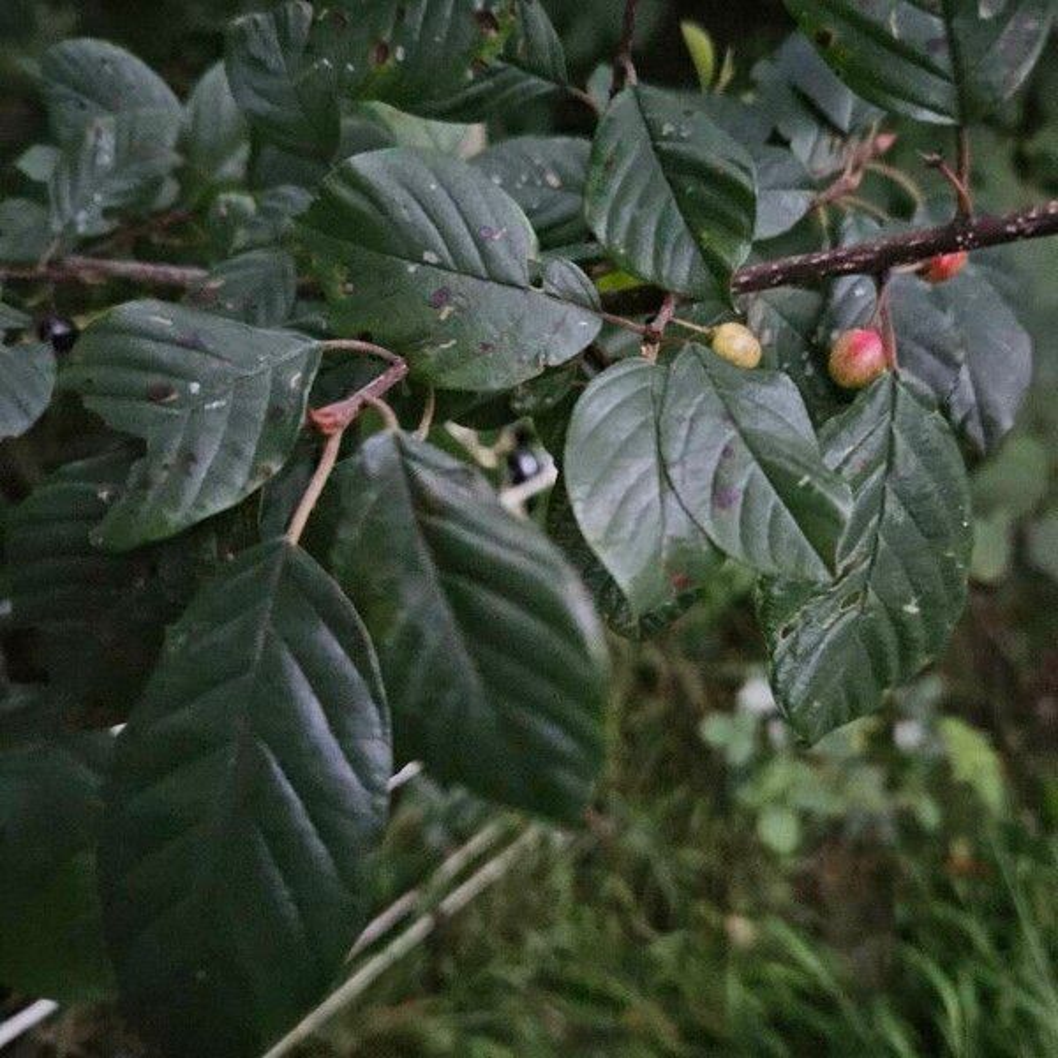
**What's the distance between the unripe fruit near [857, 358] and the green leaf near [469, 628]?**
8.3 cm

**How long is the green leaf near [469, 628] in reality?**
4.6 cm

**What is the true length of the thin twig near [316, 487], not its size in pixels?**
1.4 cm

